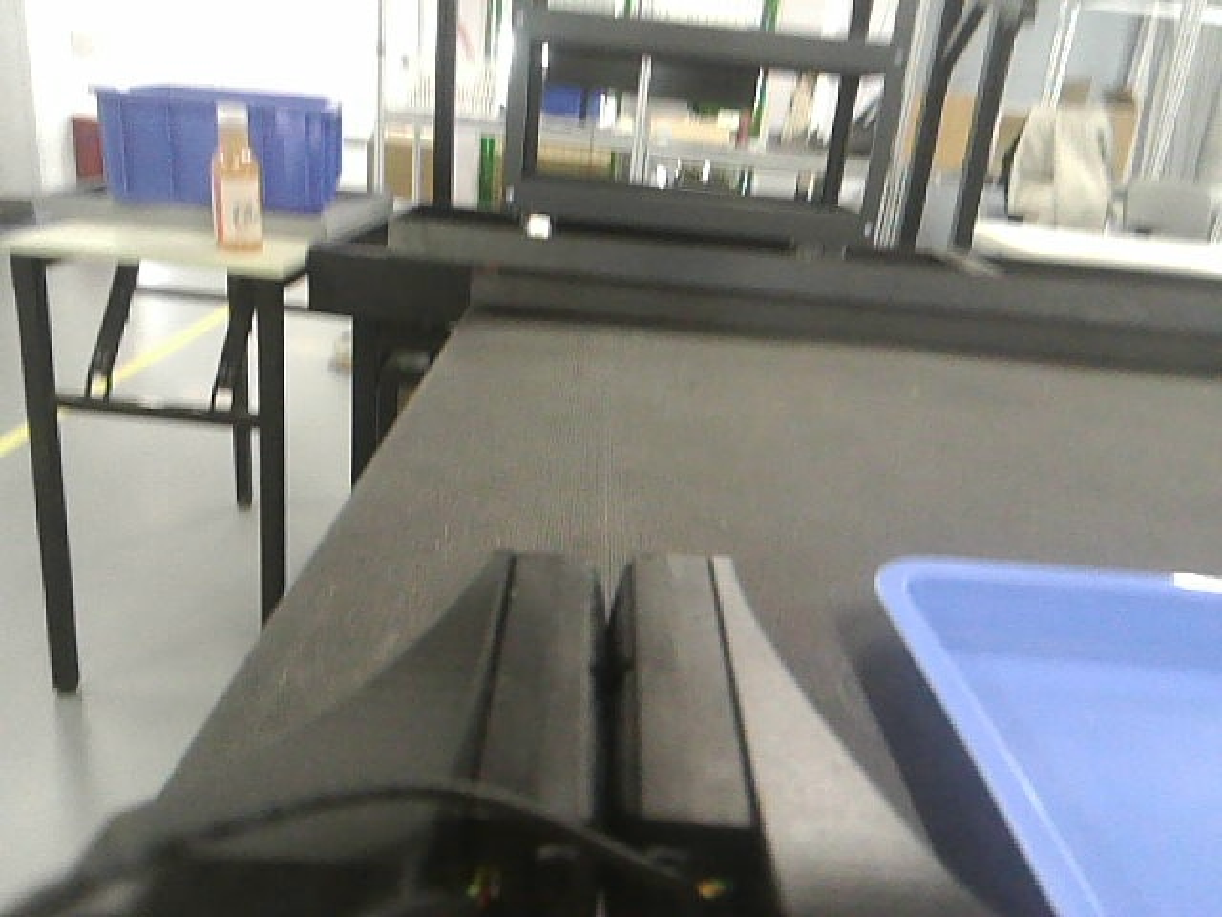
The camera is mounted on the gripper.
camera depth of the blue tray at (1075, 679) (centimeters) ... 40.4
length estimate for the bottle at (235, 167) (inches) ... 7.1
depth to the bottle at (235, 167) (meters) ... 1.211
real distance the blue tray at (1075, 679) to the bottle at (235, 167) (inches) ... 44.4
